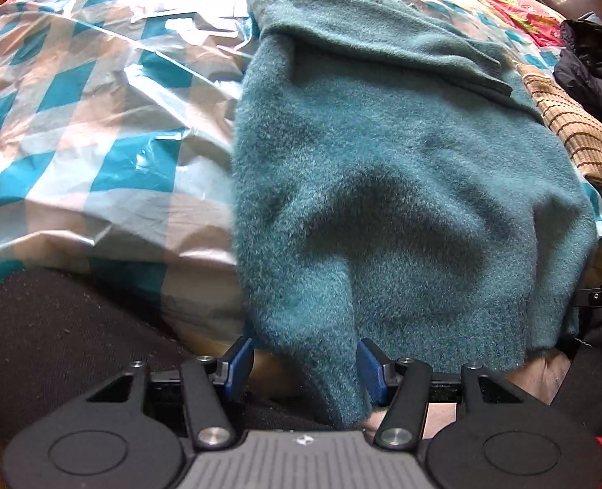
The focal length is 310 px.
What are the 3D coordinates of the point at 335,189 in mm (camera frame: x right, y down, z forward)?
(22, -35, 195)

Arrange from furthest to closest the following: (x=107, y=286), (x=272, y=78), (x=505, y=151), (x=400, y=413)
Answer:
(x=505, y=151) → (x=272, y=78) → (x=107, y=286) → (x=400, y=413)

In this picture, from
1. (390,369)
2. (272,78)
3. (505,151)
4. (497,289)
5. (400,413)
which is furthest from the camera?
(505,151)

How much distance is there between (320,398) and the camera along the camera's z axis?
15.3cm

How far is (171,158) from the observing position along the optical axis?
0.576 feet

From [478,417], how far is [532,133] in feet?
1.36

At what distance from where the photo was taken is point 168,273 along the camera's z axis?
168 millimetres

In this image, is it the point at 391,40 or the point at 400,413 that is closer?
the point at 400,413

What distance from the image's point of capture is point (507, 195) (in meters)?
0.22

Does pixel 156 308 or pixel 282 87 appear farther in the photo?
pixel 282 87

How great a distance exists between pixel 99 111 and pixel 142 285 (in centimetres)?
15.0

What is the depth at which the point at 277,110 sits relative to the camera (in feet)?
0.71

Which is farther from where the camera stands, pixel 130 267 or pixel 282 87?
pixel 282 87

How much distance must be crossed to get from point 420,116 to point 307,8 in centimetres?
17.8

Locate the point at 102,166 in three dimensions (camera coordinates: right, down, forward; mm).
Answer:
(-127, -53, 166)

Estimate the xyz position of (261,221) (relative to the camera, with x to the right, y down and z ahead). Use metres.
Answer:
(-0.023, -0.013, 0.175)

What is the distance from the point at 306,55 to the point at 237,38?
0.07 meters

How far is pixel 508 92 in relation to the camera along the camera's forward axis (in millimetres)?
319

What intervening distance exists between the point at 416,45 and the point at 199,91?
0.822ft

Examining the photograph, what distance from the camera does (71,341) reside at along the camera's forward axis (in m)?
0.12

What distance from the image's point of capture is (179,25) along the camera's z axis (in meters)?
0.25

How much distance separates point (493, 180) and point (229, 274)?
0.23 metres

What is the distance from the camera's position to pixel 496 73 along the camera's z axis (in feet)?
1.10
